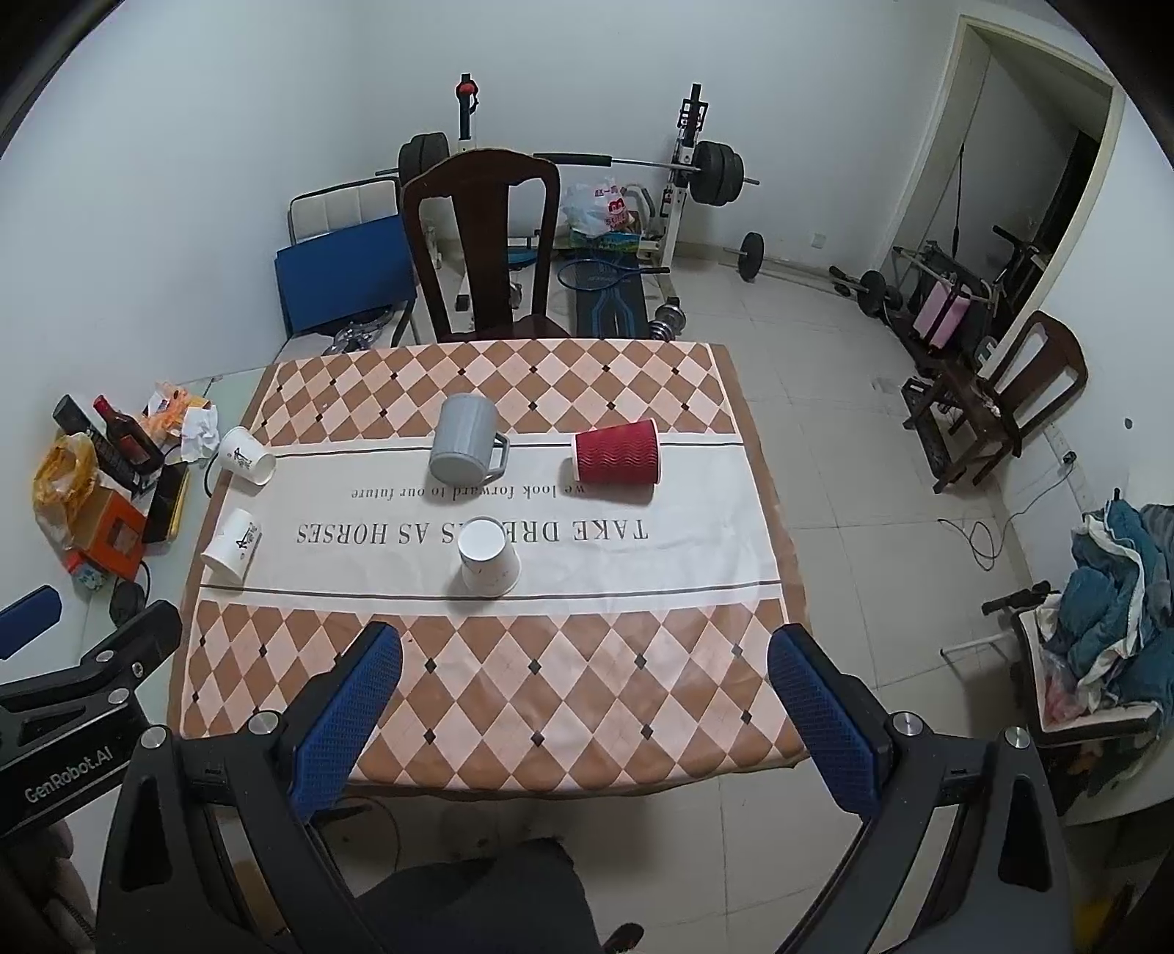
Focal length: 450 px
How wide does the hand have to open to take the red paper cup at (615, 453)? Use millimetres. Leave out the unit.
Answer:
112
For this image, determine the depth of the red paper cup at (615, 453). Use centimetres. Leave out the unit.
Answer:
57
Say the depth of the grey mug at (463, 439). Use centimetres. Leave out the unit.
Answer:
56
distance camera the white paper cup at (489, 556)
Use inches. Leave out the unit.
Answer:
18
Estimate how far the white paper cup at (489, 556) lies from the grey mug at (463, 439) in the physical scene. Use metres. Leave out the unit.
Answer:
0.17
